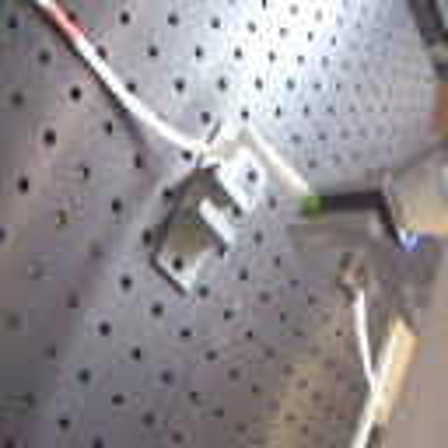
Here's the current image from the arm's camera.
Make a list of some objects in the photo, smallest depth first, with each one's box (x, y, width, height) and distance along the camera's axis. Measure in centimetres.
white cable: [74, 35, 164, 123]; 19.2 cm
gray metal bracket: [154, 147, 112, 143]; 22.4 cm
white cable: [350, 332, 49, 116]; 36.1 cm

